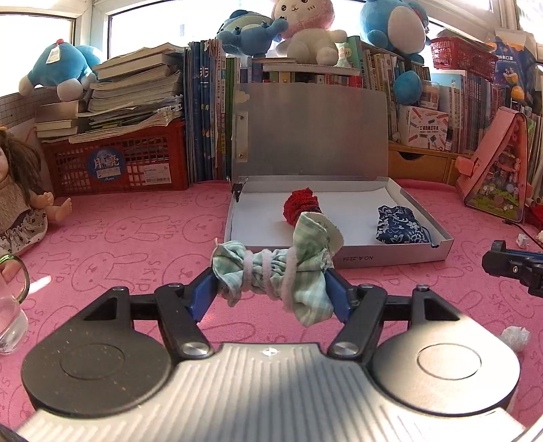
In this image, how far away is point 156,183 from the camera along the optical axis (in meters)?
0.486

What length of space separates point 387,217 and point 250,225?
0.197 meters

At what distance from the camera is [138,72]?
38.2 cm

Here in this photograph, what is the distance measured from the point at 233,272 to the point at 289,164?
1.240 ft

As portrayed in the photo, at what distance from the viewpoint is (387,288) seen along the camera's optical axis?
0.828ft

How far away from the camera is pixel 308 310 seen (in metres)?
0.125

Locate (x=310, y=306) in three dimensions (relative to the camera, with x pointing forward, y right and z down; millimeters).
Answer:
(123, 20, 47)

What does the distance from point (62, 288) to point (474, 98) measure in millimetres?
947

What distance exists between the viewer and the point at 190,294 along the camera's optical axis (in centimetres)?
9.9

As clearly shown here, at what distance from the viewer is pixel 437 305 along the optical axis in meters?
0.077

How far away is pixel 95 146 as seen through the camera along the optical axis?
17.30 inches

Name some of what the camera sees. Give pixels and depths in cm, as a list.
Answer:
- green checked cloth pouch [276, 269]: 13.6 cm
- pink worktop [135, 238]: 33.1 cm

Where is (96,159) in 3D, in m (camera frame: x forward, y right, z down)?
(0.452, -0.385, -0.120)

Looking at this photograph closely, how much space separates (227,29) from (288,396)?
24.14 inches

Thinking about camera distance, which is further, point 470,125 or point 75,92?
point 470,125

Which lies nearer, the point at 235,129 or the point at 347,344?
the point at 347,344

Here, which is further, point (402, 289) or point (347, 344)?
point (402, 289)

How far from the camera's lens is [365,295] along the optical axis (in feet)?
0.329
